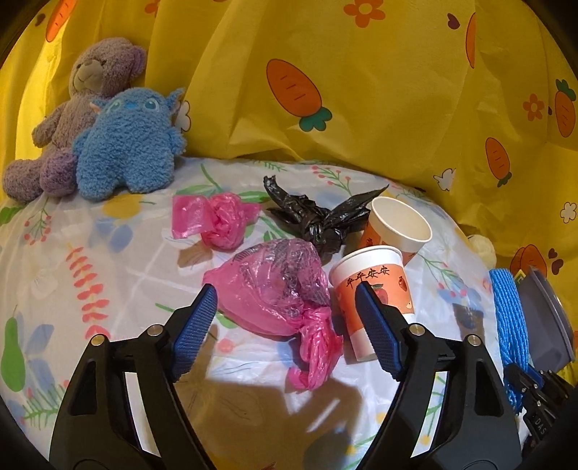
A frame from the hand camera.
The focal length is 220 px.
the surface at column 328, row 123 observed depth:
389 millimeters
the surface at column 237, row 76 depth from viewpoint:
248 millimeters
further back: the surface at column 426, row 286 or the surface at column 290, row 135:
the surface at column 290, row 135
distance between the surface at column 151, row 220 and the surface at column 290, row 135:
305 millimeters
